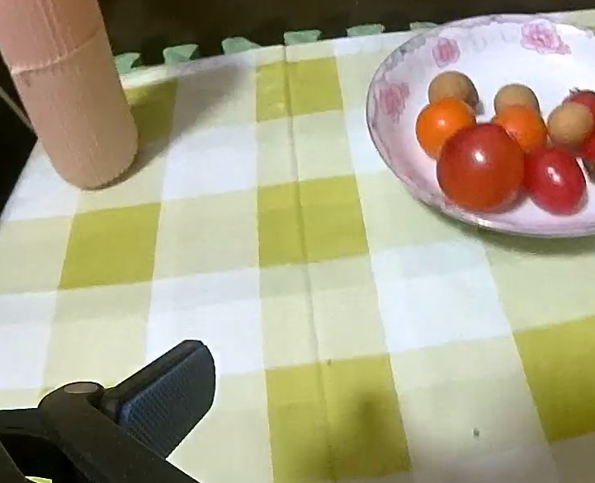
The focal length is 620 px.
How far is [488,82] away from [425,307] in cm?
16.0

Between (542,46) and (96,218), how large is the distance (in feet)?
0.938

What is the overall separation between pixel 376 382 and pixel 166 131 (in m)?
0.210

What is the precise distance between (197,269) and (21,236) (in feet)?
0.382

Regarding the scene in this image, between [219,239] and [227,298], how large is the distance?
3.8 centimetres

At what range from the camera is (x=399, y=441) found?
23.3 centimetres

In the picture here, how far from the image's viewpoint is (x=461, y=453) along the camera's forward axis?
8.87 inches

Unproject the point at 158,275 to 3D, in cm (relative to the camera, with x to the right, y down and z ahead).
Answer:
(-7.0, 1.7, 30.4)

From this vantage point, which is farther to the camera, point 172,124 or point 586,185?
point 172,124

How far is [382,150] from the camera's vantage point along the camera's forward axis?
293 millimetres

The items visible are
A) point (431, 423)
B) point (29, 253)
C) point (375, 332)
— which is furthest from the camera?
point (29, 253)

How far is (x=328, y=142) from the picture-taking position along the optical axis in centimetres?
35.0

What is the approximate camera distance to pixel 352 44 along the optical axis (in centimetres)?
40.3

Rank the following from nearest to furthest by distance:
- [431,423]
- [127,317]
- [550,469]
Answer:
[550,469]
[431,423]
[127,317]

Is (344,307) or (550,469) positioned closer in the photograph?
(550,469)

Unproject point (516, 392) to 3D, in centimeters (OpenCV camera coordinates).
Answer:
(8.8, 6.4, 23.8)

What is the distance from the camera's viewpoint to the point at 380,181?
32.4 centimetres

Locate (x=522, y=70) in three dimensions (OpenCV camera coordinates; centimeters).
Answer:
(13.6, -10.6, 35.1)

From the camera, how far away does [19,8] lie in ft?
0.831

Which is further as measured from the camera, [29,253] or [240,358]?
[29,253]

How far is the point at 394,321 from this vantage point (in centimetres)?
27.0

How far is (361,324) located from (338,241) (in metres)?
0.049

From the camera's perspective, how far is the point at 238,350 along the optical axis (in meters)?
0.270
